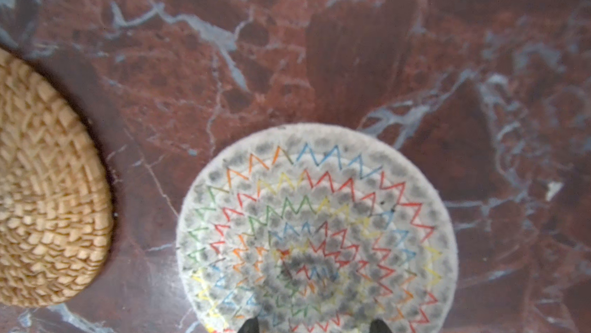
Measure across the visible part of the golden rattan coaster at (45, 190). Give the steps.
Real span ≈ 9.2 cm
Opposite edges: (46, 80), (46, 305)
Span in the image = 305 - 80 = 225 px
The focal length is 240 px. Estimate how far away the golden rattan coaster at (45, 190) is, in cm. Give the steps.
Distance = focal length · real span / span in the image = 240 · 9.2 / 225 = 9.8 cm
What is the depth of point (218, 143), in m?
0.089
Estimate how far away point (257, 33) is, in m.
0.079
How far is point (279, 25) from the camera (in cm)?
7.8
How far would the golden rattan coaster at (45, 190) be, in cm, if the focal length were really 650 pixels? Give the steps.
Distance = focal length · real span / span in the image = 650 · 9.2 / 225 = 26.6 cm
